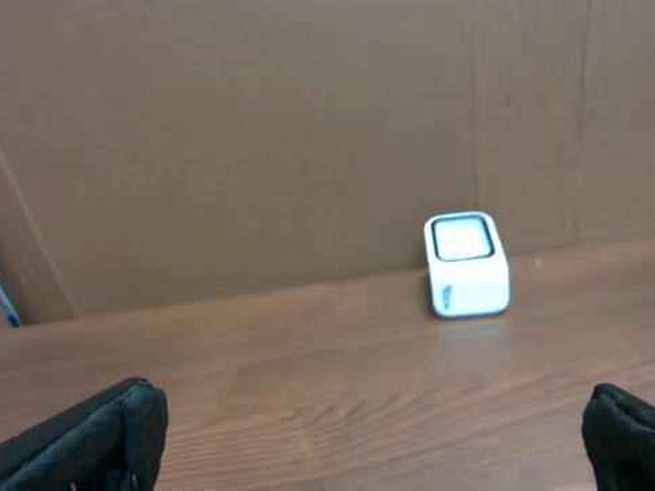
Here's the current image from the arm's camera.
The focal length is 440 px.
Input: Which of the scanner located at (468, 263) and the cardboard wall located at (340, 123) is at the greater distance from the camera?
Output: cardboard wall
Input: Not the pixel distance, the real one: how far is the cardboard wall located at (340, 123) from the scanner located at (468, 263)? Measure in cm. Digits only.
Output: 25
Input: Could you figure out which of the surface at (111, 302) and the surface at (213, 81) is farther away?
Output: surface at (111, 302)
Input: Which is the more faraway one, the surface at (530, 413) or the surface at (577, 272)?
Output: surface at (577, 272)
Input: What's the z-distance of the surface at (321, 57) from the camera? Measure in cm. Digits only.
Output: 55
